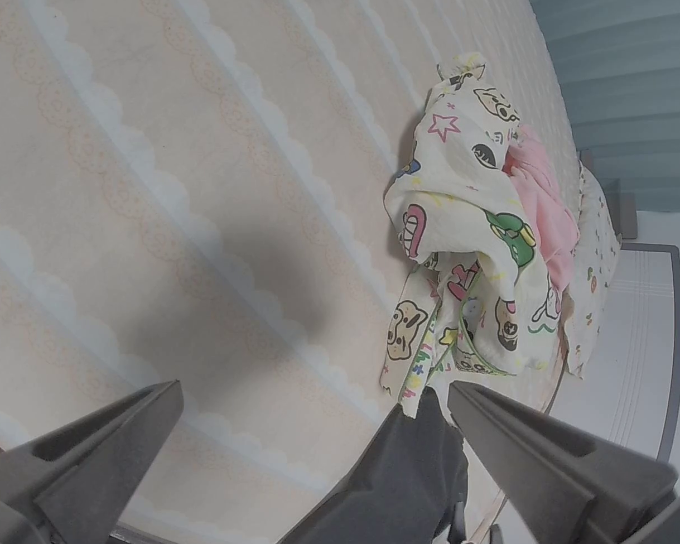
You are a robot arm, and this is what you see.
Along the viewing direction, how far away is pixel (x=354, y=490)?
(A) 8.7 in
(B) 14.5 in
(A) 8.7 in
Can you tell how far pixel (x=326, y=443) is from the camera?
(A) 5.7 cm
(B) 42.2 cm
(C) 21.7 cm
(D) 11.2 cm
(C) 21.7 cm
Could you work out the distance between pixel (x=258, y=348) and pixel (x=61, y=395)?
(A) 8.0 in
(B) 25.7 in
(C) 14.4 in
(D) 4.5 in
(D) 4.5 in
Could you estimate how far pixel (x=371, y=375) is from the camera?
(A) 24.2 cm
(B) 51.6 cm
(A) 24.2 cm
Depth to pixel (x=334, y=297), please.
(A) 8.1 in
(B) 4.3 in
(A) 8.1 in
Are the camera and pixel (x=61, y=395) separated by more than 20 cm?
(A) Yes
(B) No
(B) No
